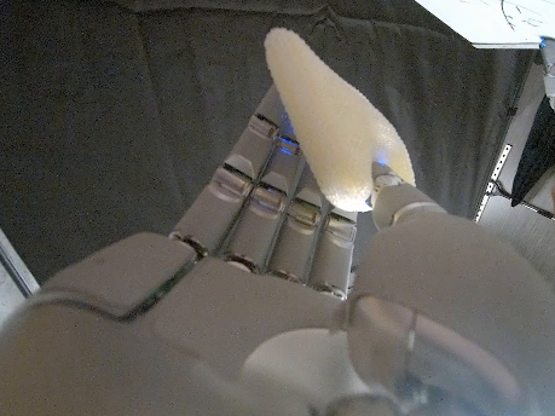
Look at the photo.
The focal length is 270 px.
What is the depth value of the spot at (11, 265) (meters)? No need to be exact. 0.67 m
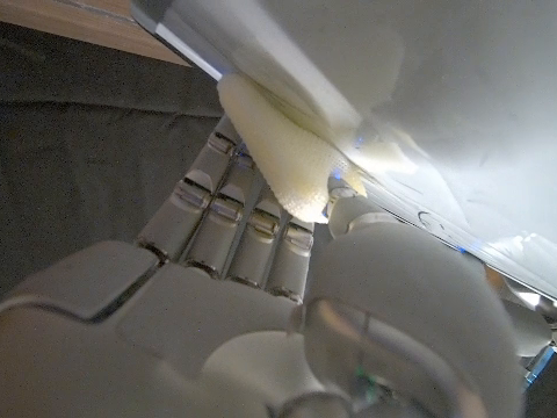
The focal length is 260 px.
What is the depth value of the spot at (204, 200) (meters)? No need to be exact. 0.10 m
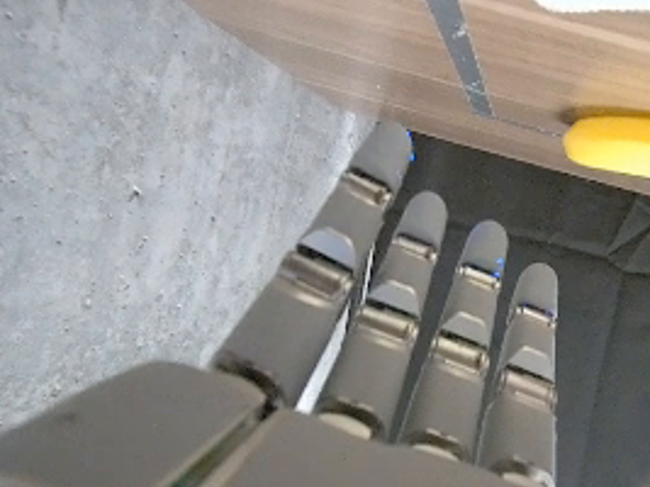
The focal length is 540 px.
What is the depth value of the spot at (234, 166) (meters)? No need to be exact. 0.58 m
